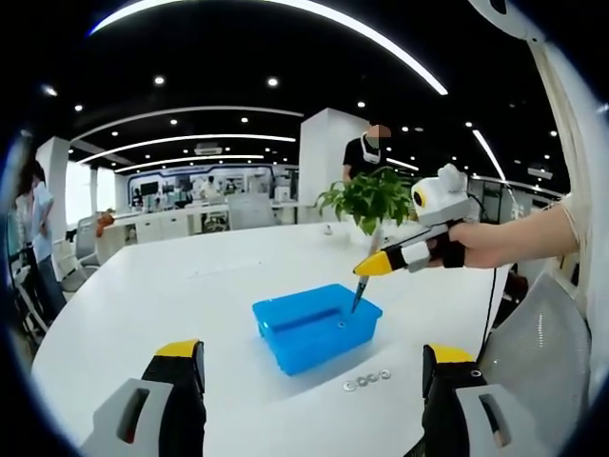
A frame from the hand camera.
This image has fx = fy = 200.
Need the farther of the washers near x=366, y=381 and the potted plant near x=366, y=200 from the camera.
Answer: The potted plant
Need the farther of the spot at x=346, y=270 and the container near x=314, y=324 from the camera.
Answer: The spot at x=346, y=270
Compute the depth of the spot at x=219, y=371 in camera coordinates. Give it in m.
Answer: Approximately 0.208 m
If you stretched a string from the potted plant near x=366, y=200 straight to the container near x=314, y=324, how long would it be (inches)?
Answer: Approximately 19.5 in
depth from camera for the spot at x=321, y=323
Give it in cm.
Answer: Approximately 32.8 cm
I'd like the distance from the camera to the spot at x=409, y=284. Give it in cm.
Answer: Approximately 48.3 cm
